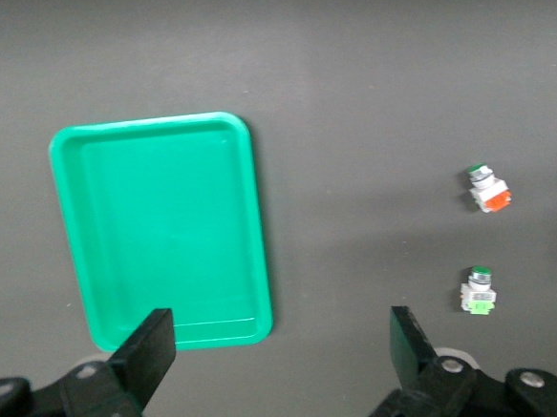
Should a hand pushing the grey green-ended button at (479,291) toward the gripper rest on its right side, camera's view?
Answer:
yes
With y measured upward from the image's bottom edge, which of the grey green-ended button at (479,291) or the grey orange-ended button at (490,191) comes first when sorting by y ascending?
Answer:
the grey green-ended button
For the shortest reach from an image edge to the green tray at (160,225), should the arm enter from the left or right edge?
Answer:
left
